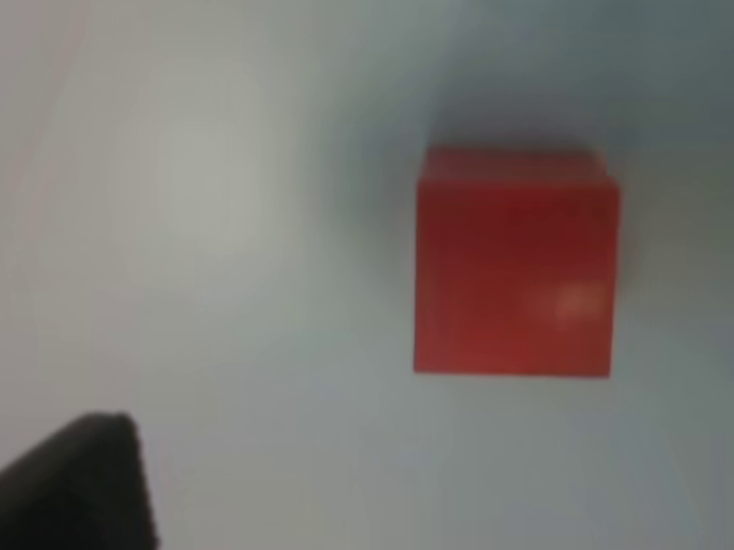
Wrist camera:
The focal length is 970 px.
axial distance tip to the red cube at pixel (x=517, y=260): 8 centimetres.
